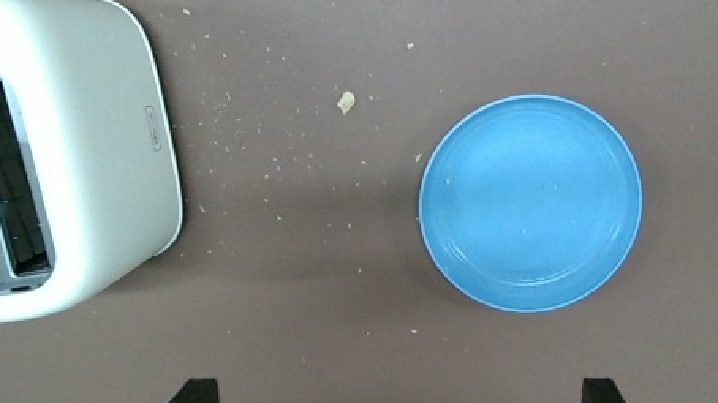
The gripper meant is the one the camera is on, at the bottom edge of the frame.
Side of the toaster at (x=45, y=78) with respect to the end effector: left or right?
left
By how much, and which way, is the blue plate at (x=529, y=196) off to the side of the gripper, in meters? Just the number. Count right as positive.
+0.089
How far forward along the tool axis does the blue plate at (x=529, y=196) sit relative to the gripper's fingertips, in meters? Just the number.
0.398
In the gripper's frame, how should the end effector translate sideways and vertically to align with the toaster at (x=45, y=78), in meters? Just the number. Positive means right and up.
(-0.240, +0.094)
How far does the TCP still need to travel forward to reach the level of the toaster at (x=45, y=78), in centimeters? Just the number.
22.8
